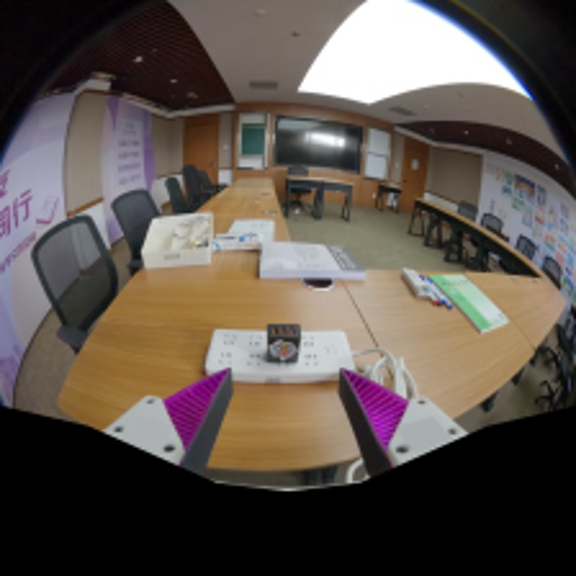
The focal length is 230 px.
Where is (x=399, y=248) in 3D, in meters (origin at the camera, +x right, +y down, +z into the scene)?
(1.717, -0.601, 3.137)

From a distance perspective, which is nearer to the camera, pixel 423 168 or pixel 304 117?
pixel 304 117

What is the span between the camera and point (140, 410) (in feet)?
0.252

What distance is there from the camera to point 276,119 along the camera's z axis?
4435 mm

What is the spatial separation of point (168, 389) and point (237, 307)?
229mm

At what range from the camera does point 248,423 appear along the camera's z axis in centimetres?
25.0

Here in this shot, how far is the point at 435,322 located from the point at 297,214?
414.6 centimetres

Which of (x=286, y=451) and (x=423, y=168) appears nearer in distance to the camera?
(x=286, y=451)

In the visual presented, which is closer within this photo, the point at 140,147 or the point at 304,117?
the point at 140,147

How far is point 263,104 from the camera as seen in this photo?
414.3cm

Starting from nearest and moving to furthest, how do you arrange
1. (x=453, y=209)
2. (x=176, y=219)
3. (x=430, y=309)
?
(x=430, y=309) < (x=176, y=219) < (x=453, y=209)

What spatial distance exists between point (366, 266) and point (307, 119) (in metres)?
4.501

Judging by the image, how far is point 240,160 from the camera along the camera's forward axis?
496.7cm

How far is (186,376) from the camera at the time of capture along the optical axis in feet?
0.985

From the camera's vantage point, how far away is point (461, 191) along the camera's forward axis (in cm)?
429.4

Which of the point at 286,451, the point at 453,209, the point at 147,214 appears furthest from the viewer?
the point at 453,209

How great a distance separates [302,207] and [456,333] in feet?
15.182

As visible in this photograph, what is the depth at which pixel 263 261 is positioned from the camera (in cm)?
59.5

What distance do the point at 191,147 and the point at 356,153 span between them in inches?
171.94

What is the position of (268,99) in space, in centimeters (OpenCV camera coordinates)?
(-46.4, -444.5, 387.3)

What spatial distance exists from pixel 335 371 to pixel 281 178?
229.02 inches

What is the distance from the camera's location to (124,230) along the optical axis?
1.058 m

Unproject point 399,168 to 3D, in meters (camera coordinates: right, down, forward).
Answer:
(3.332, -3.548, 5.430)
